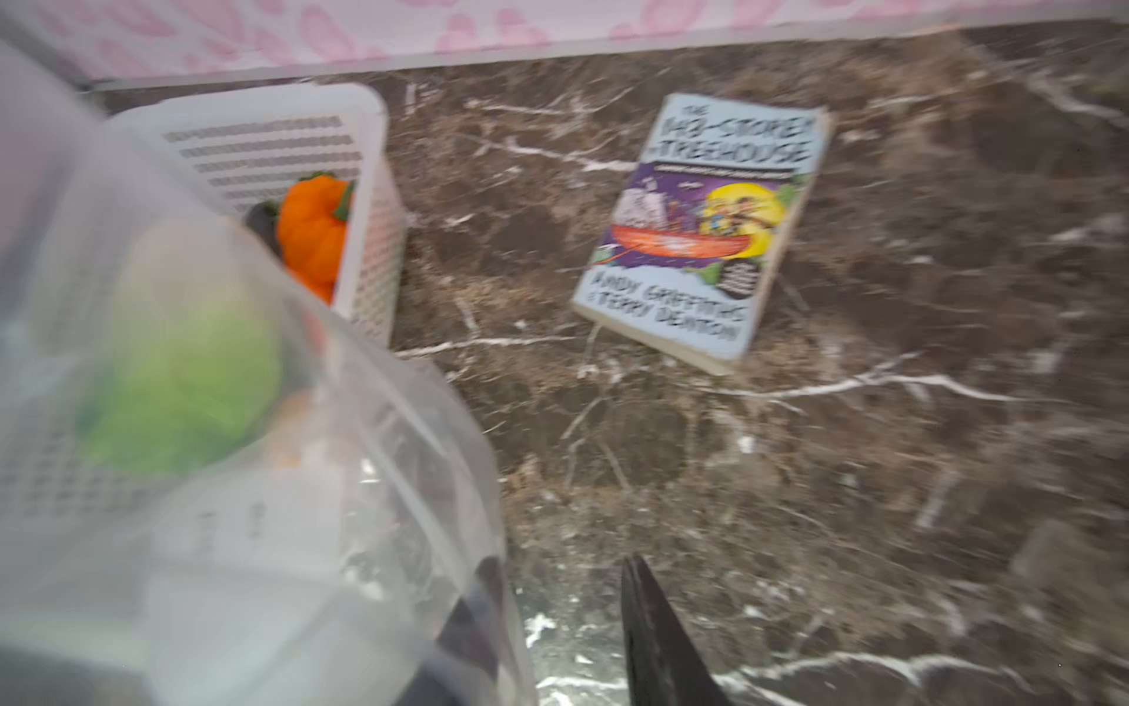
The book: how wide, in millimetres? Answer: around 128 mm
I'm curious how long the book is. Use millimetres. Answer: around 204 mm
